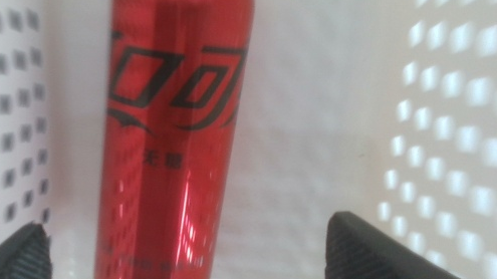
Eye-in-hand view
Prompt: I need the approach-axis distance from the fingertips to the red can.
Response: 2.7 inches

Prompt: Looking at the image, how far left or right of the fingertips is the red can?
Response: left by 0.1 inches

